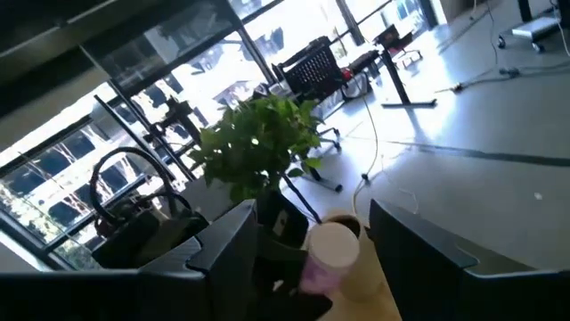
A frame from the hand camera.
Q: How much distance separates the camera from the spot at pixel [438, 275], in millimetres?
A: About 66 millimetres
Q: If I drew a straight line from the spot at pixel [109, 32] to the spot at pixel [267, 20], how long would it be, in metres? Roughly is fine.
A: About 1.73 metres
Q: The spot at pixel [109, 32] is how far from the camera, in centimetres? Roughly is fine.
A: About 277 centimetres
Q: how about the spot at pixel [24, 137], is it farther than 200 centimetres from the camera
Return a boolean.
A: True
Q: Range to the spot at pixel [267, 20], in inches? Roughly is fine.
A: About 139 inches
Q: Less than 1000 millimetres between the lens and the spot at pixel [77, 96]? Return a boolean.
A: False
